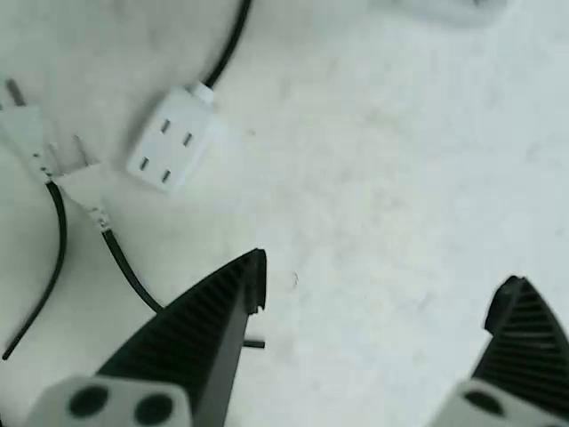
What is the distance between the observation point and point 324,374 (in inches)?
10.39

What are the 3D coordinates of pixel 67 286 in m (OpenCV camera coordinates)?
(-0.130, 0.049, 0.249)

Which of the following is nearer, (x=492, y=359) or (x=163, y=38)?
(x=492, y=359)

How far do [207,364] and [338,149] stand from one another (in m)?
0.157

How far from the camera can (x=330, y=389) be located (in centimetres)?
26.8

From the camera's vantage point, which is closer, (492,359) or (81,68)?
(492,359)

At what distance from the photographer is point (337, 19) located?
20.2 cm

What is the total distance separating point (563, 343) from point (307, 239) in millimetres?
155

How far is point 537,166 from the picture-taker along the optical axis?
220 mm

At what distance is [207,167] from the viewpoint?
0.225 meters

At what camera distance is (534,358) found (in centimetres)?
8.5

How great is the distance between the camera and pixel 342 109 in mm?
214

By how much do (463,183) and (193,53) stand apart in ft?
0.526

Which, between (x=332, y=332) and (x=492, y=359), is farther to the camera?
(x=332, y=332)

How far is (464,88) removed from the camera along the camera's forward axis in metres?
0.209

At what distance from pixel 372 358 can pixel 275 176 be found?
134 millimetres

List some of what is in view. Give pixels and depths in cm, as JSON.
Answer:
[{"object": "white outlet socket", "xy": [173, 137], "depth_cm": 21.9}, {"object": "plugs", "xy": [32, 140], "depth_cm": 22.3}]

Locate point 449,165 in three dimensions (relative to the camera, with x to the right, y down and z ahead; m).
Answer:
(0.093, -0.023, 0.221)
